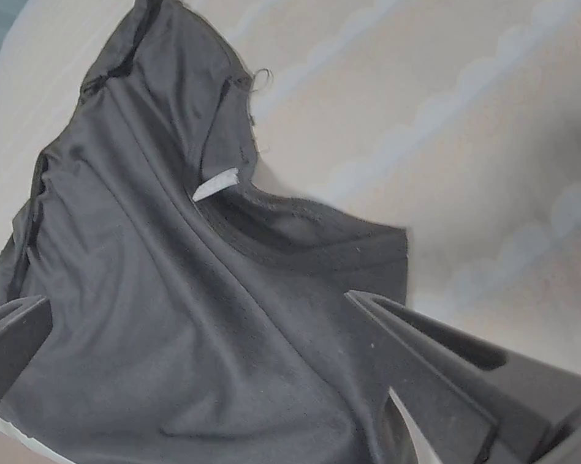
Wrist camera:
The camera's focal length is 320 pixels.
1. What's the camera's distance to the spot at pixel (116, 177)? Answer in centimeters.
The spot at pixel (116, 177) sits about 25.8 cm away.
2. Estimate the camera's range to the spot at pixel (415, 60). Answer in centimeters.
I'd estimate 16.2 cm.
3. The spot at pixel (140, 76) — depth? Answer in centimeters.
That's 26.6 cm.
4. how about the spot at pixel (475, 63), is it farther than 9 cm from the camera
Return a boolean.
True
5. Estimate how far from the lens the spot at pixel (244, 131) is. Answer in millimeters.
Maybe 207 mm.
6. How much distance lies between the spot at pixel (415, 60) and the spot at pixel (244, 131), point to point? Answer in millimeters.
Approximately 116 mm.
